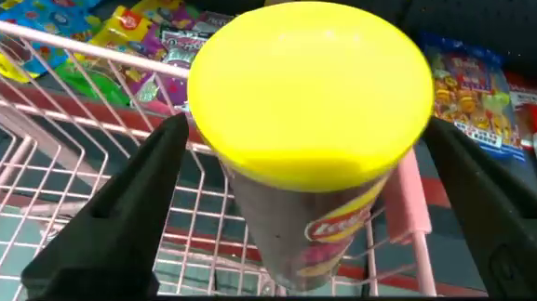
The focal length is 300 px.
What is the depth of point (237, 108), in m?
0.086
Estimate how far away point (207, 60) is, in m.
0.096
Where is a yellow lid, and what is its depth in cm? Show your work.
Pixel: (311, 83)
Opposite edges: (188, 97), (432, 97)
Span in the image = 432 - 188 = 244 px
Physical span ≈ 7.2 cm
Depth = focal length * physical span / span in the image = 300 * 7.2 / 244 = 8.9 cm
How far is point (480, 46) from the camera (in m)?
0.577
